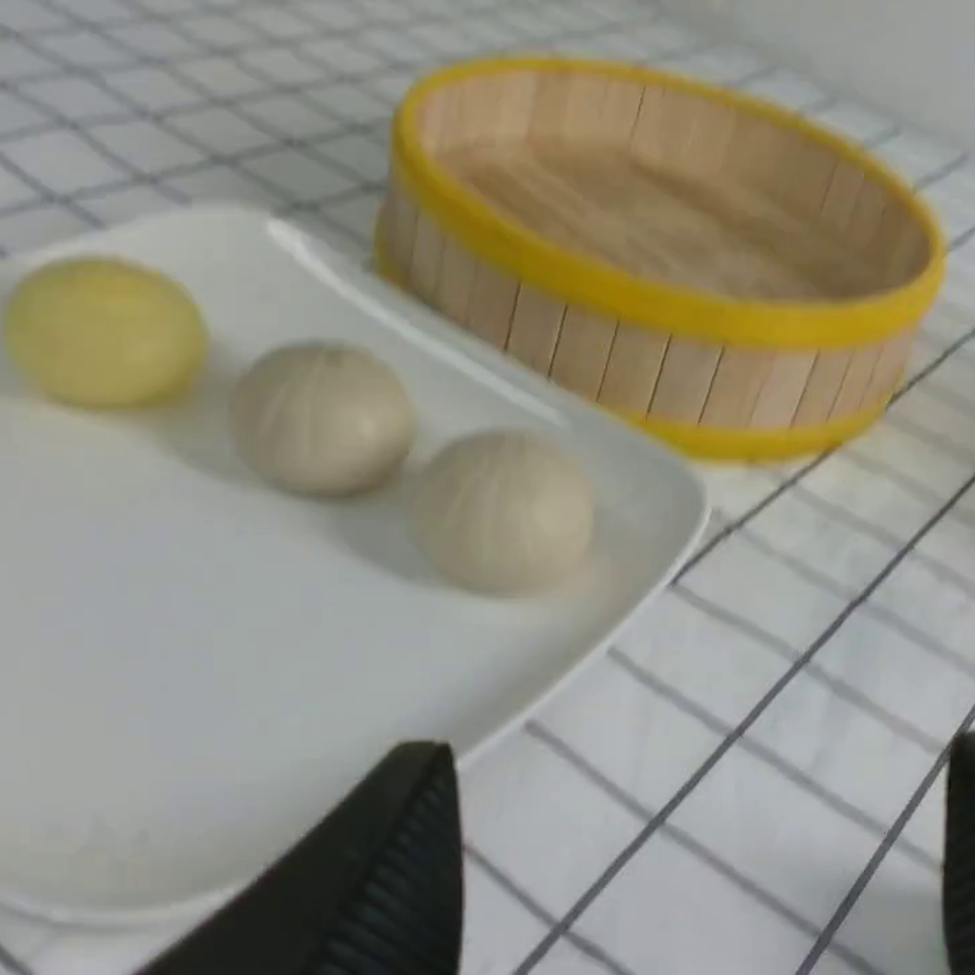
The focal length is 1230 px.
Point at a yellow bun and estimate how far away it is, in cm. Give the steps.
Position in the image: (104, 327)
Edges: (105, 257), (105, 406)
Size in the image = 406 − 257 = 149 px
True size ≈ 4.5 cm
Distance = focal length × true size / size in the image = 1230 × 4.5 / 149 = 37.1 cm
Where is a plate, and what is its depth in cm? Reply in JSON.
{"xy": [104, 647], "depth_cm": 30.6}
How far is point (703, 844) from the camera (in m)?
0.306
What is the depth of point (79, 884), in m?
0.251
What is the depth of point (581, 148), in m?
0.571
